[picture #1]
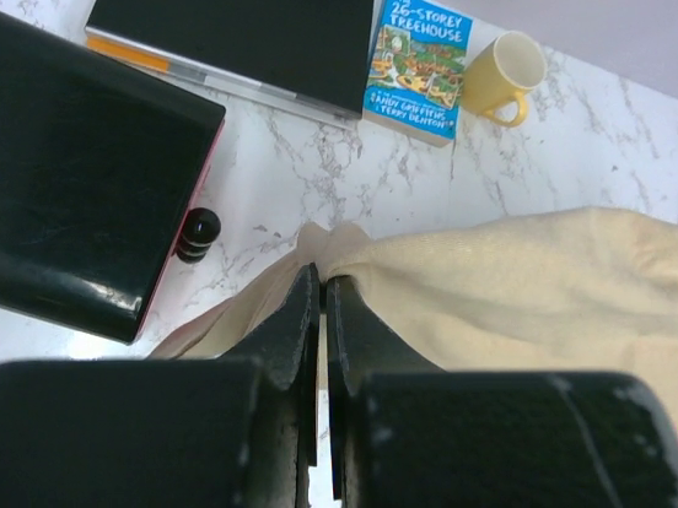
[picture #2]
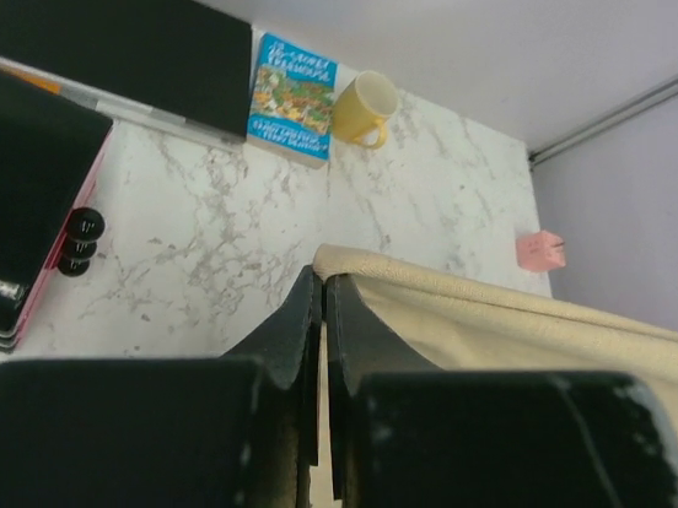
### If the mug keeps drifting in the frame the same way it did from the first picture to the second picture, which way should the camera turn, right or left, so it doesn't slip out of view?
left

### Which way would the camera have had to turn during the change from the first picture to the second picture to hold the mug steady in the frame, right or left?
left

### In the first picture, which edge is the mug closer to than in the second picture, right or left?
right

